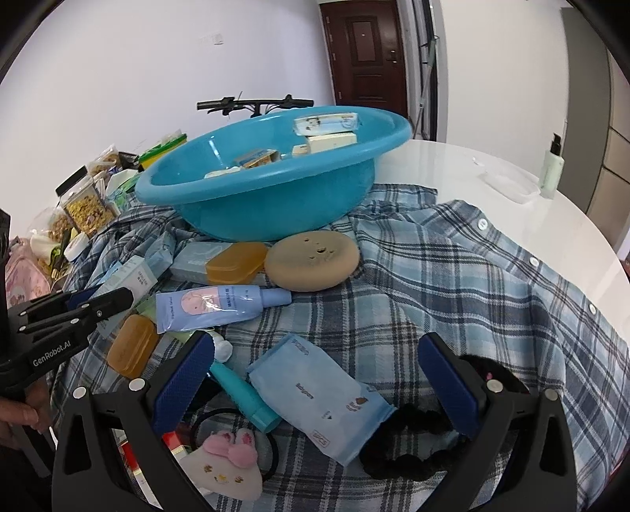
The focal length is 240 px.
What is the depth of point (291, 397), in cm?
11.6
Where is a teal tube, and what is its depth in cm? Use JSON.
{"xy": [244, 394], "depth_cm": 12.8}
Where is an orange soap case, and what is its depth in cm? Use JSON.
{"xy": [236, 264], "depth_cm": 19.3}
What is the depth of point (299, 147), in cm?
35.0
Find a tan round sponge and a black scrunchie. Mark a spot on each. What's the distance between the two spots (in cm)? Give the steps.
Tan round sponge: pixel (311, 260), depth ≈ 19.5 cm
Black scrunchie: pixel (410, 453), depth ≈ 9.7 cm
Offset across the image ≈ 12.3 cm
Depth offset = 19.5 - 9.7 = 9.8 cm
Straight-line distance = √(offset across the image² + depth offset²) = √(12.3² + 9.8²) = 15.7 cm
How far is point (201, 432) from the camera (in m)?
0.124
